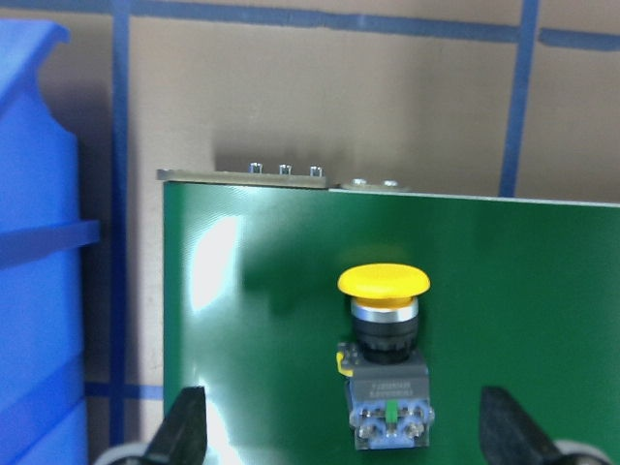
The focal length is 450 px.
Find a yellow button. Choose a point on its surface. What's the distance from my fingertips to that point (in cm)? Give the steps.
Where the fingertips would meet: pixel (347, 395), depth ≈ 16.0 cm
Yellow button: pixel (375, 281), depth ≈ 20.8 cm
Forward = object depth − fingertip depth = 20.8 − 16.0 = 4.8 cm
Right of the fingertips ≈ 1.7 cm
Down from the fingertips ≈ -3.6 cm
Straight-line distance = √(forward² + right² + down²) = √(4.8² + 1.7² + (-3.6)²) = 6.2 cm
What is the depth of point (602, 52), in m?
0.268
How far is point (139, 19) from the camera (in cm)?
26.7
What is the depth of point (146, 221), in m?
0.282
